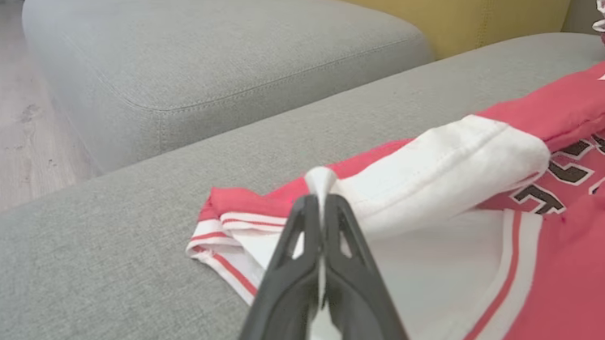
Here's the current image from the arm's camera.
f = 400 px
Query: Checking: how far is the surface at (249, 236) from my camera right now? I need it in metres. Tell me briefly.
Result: 0.189 meters from the camera.
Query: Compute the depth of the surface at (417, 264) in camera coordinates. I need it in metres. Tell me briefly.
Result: Somewhere near 0.179 meters.
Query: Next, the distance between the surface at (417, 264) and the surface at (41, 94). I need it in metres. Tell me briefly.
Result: My estimate is 1.540 meters.
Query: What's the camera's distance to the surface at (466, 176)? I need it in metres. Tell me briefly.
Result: 0.143 meters.
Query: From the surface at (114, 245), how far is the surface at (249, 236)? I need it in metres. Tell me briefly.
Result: My estimate is 0.087 meters.
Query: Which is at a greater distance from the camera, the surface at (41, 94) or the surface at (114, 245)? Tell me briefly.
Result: It's the surface at (41, 94).
